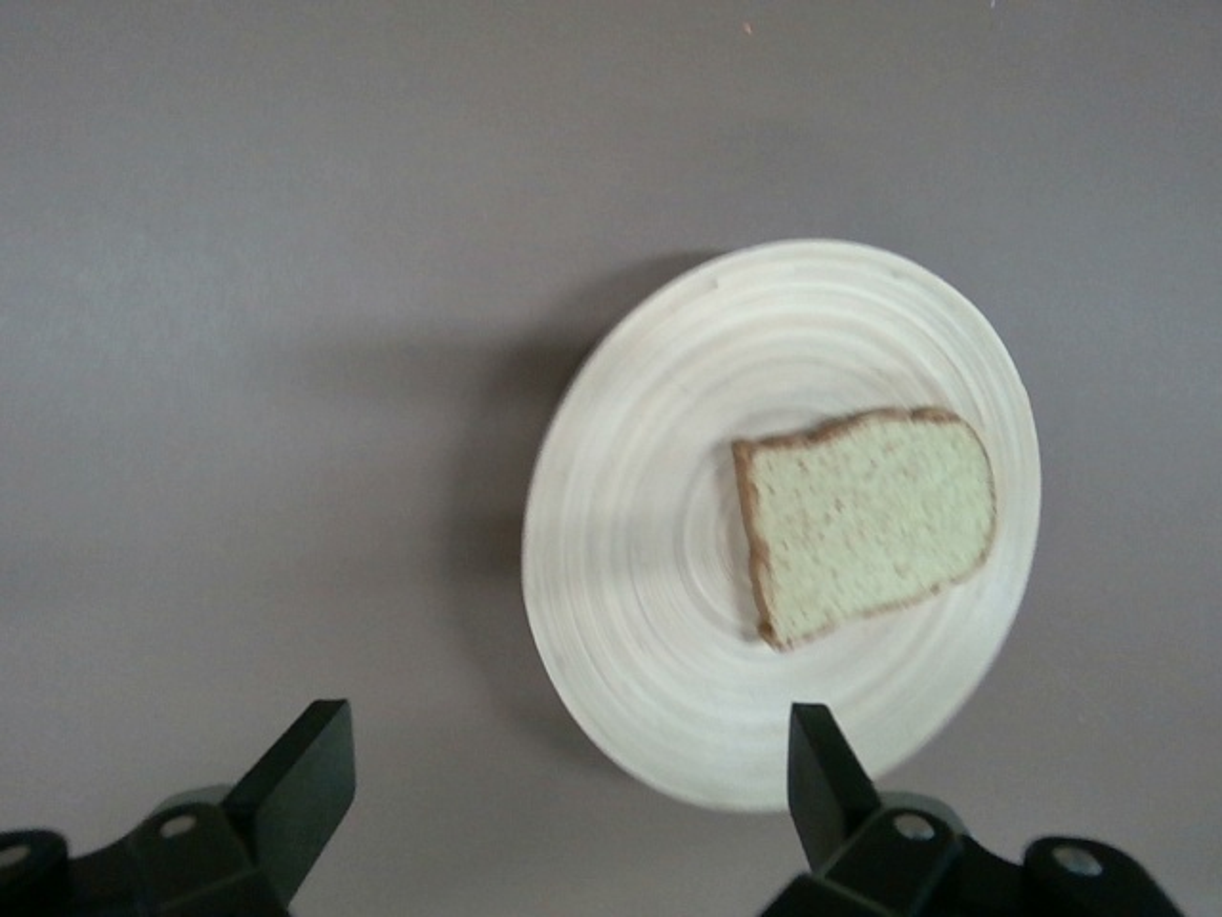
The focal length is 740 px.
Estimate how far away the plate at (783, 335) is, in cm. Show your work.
Actual span: about 30.9 cm
Opposite edges: (781, 243), (781, 807)
Apparent span = 807 - 243 = 564 px
Distance from the camera = focal length * actual span / apparent span = 740 * 30.9 / 564 = 40.5 cm
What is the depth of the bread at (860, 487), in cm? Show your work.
Actual span: about 11.2 cm
Opposite edges: (845, 416), (888, 608)
Apparent span = sqrt((888 - 845)^2 + (608 - 416)^2) = 197 px
Distance from the camera = focal length * actual span / apparent span = 740 * 11.2 / 197 = 42.1 cm
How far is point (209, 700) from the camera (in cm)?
34.4
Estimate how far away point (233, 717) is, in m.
0.349
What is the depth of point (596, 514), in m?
0.365
